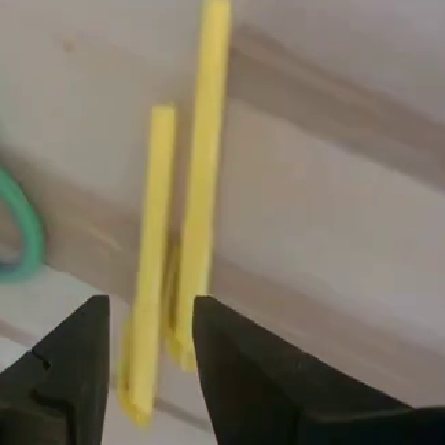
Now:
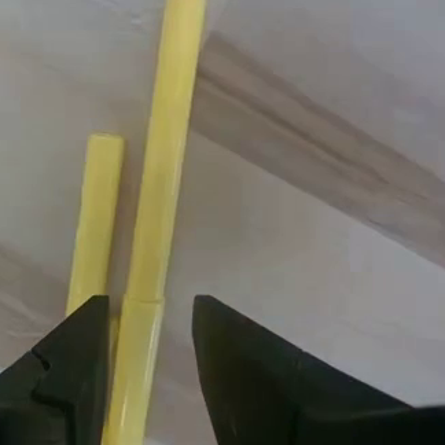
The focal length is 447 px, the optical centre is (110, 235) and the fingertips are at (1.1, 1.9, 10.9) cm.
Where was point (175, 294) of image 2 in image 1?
[224, 223]
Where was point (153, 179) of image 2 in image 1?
[200, 139]
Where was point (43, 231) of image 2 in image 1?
[120, 178]
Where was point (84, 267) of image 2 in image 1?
[151, 207]
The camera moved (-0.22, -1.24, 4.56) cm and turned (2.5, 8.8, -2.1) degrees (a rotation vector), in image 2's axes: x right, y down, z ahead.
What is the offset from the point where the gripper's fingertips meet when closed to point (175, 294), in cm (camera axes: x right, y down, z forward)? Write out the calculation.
Same point in image 1: (224, 223)
Lens distortion: small
Corrected for the turn = (224, 223) rotated by (-2.5, -8.8, 2.1) degrees = (153, 245)
Disparity in y = 245 - 294 = -49 px
Pixels from centre = 245 - 235 = 10 px
Depth = (focal length * move down - pixels from centre * move ahead) / disparity = (447 * (-1.24) - 10 * 4.56) / (-49) = (-554.28 - 45.6) / (-49) = -599.88 / (-49) = 12.2 cm
Right of the camera = (x - centre x) * depth / focal length = (175 - 110) * 12.2 / 447 = 1.8 cm
Down from the camera = (y - centre y) * depth / focal length = (294 - 235) * 12.2 / 447 = 1.6 cm
From the fingertips = (right, down, depth) - fingertips = (1.8, 1.6, 12.2) - (1.1, 1.9, 10.9) = (0.7, -0.3, 1.3) cm
Would closing now pinch that exact spot? maybe
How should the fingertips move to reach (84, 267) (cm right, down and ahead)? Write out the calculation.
Same point in image 1: (151, 207)
Lens distortion: small
Corrected for the turn = (151, 207) rotated by (-2.5, -8.8, 2.1) degrees = (83, 227)
Disparity in y = 227 - 267 = -40 px
Pixels from centre = 227 - 235 = -8 px
Depth = (focal length * move down - pixels from centre * move ahead) / disparity = (447 * (-1.24) - (-8) * 4.56) / (-40) = (-554.28 - (-36.48)) / (-40) = -517.8 / (-40) = 12.9 cm
Right of the camera = (x - centre x) * depth / focal length = (84 - 110) * 12.9 / 447 = -0.8 cm
Down from the camera = (y - centre y) * depth / focal length = (267 - 235) * 12.9 / 447 = 0.9 cm
From the fingertips = (right, down, depth) - fingertips = (-0.8, 0.9, 12.9) - (1.1, 1.9, 10.9) = (-1.9, -1.0, 2.0) cm
Would closing now pinch that exact spot? no
